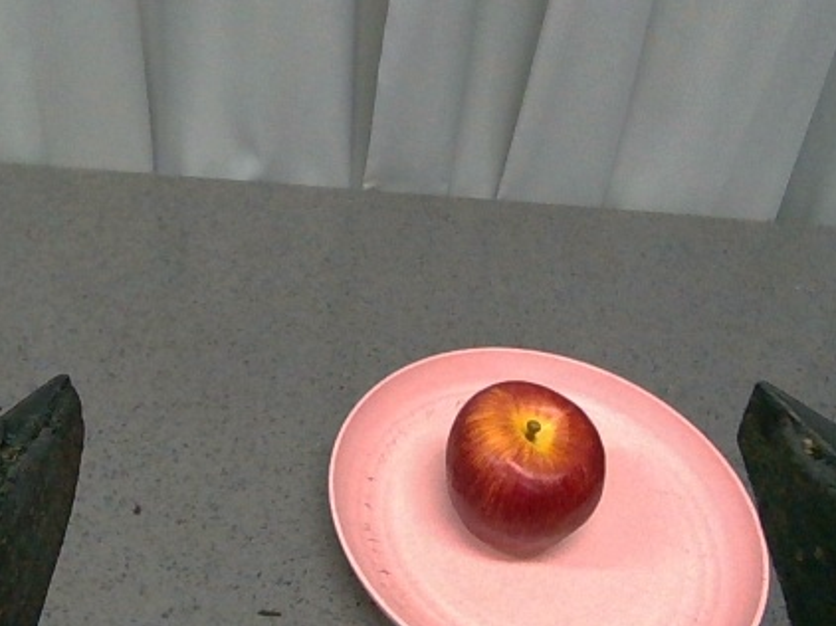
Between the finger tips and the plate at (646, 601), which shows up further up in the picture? In the picture, the finger tips appear further up.
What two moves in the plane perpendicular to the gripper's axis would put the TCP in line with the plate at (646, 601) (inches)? Shift 5.8 inches to the right and 10.8 inches down.
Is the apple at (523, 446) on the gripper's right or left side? Easy: right.
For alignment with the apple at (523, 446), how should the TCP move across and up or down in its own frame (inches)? The in-plane displacement from the gripper axis to the apple at (523, 446) amounts to 3.3 inches to the right and 8.0 inches down.
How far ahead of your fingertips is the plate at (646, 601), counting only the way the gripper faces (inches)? 6.9 inches.
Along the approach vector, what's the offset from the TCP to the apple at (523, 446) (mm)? Approximately 209 millimetres.
